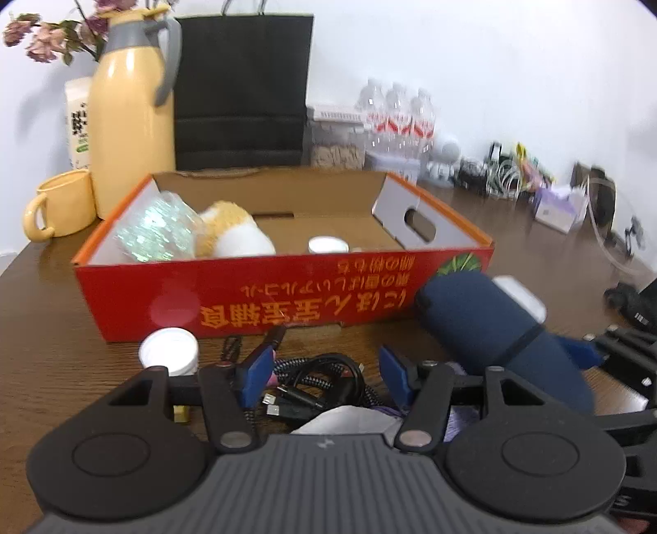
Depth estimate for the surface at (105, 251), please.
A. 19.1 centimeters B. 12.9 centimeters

A

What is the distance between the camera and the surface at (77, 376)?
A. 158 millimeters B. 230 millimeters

A

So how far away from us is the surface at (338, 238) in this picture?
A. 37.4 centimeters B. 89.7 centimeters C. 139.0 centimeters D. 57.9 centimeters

A

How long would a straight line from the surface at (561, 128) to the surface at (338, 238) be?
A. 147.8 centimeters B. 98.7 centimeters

B

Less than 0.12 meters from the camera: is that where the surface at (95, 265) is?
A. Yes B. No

B

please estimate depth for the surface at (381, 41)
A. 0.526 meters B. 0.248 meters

A

